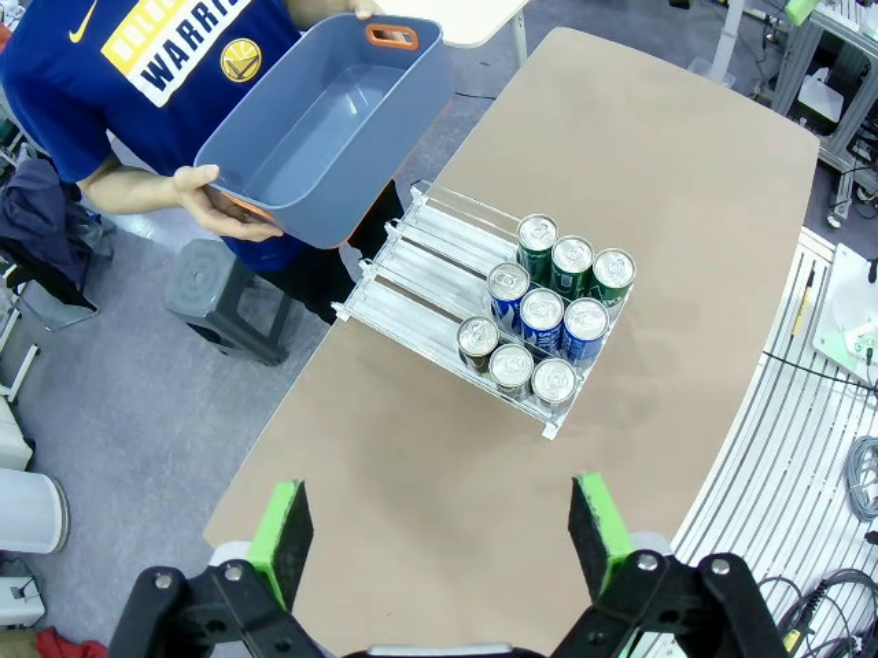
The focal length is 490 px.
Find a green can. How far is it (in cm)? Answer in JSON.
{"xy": [571, 252], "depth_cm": 57.6}
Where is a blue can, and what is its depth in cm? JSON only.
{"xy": [541, 305], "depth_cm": 56.3}
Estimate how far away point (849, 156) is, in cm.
137.6
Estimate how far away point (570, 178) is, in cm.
76.4
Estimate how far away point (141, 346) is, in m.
1.908
